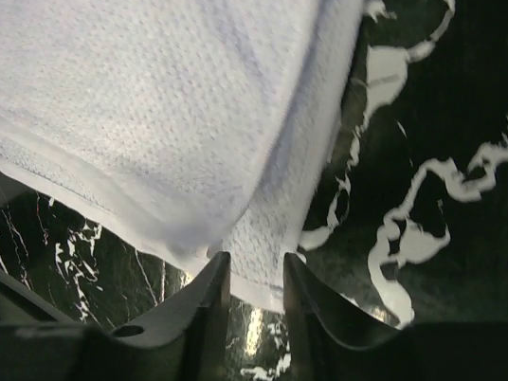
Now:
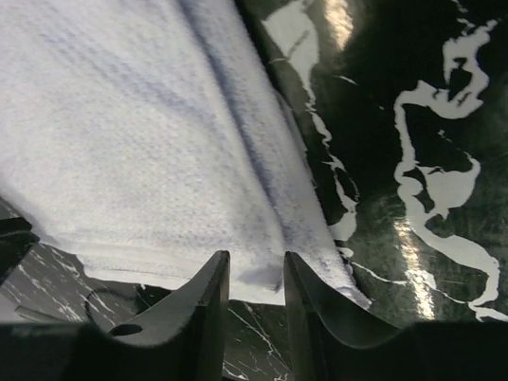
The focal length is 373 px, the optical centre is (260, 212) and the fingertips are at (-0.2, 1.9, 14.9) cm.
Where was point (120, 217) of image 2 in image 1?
[93, 124]
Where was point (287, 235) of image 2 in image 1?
[259, 221]
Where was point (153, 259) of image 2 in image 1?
[91, 180]
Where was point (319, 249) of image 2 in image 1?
[281, 246]
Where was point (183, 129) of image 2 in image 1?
[237, 85]
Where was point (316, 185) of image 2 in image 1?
[316, 192]
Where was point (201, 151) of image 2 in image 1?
[238, 112]
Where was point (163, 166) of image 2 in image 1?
[187, 104]
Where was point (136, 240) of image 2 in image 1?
[93, 154]
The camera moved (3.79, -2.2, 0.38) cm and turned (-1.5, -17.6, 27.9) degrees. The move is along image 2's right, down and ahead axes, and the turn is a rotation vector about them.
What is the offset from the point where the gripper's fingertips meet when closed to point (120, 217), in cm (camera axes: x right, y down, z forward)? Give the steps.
Match in image 1: (93, 124)
Lens distortion: small
With the camera's turn undone = (93, 124) rotated by (1.5, 17.6, -27.9) degrees = (192, 177)
Shift in x = 192 − 120 = 72 px
Pixels from centre = 192 − 260 = -68 px
Depth = (focal length × move right − pixels from centre × move ahead) ÷ shift = (373 × 3.79 − (-68) × 0.38) ÷ 72 = (1413.67 − (-25.84)) ÷ 72 = 1439.51 ÷ 72 = 20.0 cm
Right of the camera = (x − centre x) × depth ÷ focal length = (120 − 260) × 20.0 ÷ 373 = -7.5 cm
Down from the camera = (y − centre y) × depth ÷ focal length = (217 − 212) × 20.0 ÷ 373 = 0.3 cm
Offset = (right, down, depth) − fingertips = (-7.5, 0.3, 20.0) − (-0.2, 1.9, 14.9) = (-7.3, -1.6, 5.1) cm
Between the fingers? no
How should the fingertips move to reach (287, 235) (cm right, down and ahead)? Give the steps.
Match in image 1: (259, 221)
Lens distortion: small
With the camera's turn undone = (259, 221) rotated by (1.5, 17.6, -27.9) degrees = (375, 183)
Shift in x = 375 − 287 = 88 px
Pixels from centre = 375 − 260 = 115 px
Depth = (focal length × move right − pixels from centre × move ahead) ÷ shift = (373 × 3.79 − 115 × 0.38) ÷ 88 = (1413.67 − 43.7) ÷ 88 = 1369.97 ÷ 88 = 15.6 cm
Right of the camera = (x − centre x) × depth ÷ focal length = (287 − 260) × 15.6 ÷ 373 = 1.1 cm
Down from the camera = (y − centre y) × depth ÷ focal length = (235 − 212) × 15.6 ÷ 373 = 1.0 cm
Offset = (right, down, depth) − fingertips = (1.1, 1.0, 15.6) − (-0.2, 1.9, 14.9) = (1.3, -0.9, 0.7) cm
Between the fingers? maybe
